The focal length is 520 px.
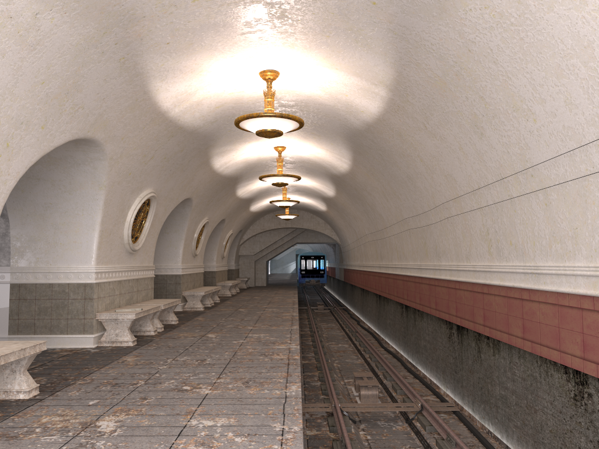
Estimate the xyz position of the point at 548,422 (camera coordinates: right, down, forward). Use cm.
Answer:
(257, 205, 536)

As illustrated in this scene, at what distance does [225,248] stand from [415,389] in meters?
13.8

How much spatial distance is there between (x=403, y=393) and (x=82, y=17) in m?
7.46

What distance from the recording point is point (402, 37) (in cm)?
545

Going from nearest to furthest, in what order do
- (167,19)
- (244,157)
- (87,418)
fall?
(87,418)
(167,19)
(244,157)

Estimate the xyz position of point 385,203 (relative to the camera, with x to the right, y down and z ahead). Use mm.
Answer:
(2006, -500, 12145)

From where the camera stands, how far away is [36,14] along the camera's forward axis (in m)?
4.29

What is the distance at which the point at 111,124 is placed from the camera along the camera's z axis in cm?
674

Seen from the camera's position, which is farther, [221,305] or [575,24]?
[221,305]

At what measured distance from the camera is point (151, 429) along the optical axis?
3939 mm

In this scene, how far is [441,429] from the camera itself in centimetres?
670

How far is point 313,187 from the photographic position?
1800 cm

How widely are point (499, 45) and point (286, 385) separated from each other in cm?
379

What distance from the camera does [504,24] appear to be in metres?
4.18

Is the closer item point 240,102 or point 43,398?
point 43,398

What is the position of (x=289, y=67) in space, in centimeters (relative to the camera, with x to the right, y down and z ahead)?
(-14, -221, 729)

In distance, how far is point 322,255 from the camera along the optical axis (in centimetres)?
3998

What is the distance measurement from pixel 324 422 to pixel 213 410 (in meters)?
3.41

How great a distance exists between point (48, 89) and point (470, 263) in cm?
573

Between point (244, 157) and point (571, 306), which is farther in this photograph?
point (244, 157)

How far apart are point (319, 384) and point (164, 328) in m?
3.18

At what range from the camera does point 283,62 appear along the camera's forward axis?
7.13 metres

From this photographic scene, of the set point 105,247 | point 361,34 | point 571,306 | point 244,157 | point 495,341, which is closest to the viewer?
point 571,306
